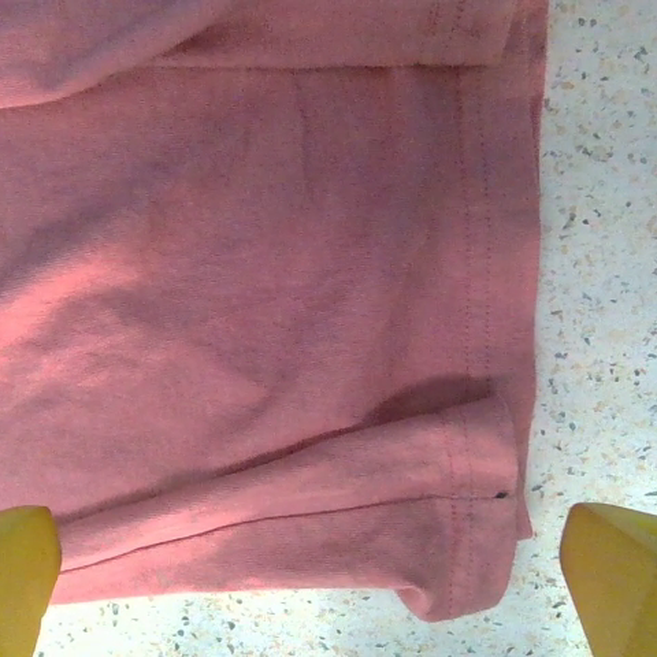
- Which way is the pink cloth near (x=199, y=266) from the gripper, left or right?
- left
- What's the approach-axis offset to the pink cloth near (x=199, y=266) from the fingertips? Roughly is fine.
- ~0.10 metres
